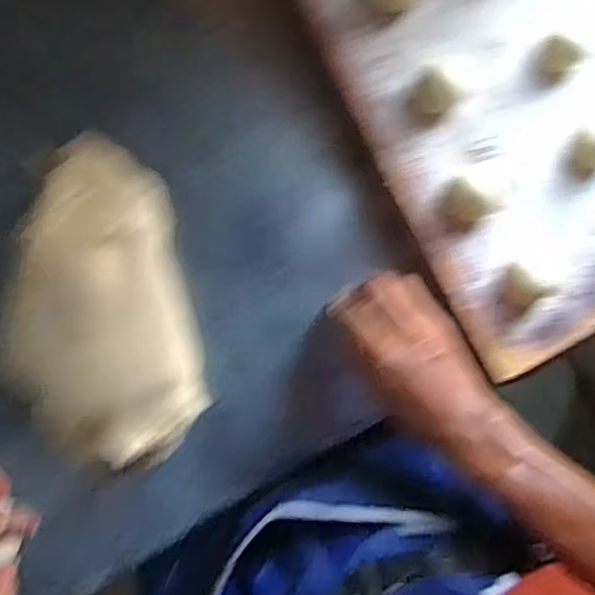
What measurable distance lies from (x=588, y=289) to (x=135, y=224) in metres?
0.380

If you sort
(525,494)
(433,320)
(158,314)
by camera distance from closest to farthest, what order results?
(525,494)
(433,320)
(158,314)

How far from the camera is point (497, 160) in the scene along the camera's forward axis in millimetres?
434

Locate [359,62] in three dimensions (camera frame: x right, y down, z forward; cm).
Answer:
(5.3, -20.0, 42.8)

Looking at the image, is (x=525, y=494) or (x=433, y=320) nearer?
(x=525, y=494)

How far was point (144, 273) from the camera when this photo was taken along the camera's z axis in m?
0.459

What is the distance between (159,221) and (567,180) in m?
0.350

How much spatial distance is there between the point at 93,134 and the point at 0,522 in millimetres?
282

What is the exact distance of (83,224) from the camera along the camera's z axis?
44.0 centimetres

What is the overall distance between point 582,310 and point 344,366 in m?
0.209

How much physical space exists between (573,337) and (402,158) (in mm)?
211

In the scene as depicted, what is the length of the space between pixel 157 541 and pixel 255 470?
0.089 m

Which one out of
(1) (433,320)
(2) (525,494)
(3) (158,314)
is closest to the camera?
(2) (525,494)

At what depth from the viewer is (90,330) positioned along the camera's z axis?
439 mm

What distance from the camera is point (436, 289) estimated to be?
451mm

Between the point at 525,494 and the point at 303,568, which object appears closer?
the point at 525,494

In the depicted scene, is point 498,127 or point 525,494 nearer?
point 525,494

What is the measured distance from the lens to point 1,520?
0.393m

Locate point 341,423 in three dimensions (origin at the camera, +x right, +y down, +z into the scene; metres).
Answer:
(0.042, 0.101, 0.492)

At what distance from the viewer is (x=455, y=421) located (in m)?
0.389

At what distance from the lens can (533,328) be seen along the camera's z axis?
44.2cm

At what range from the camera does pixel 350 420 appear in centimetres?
49.1

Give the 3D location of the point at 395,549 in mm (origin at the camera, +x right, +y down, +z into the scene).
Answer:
(74, 169, 416)
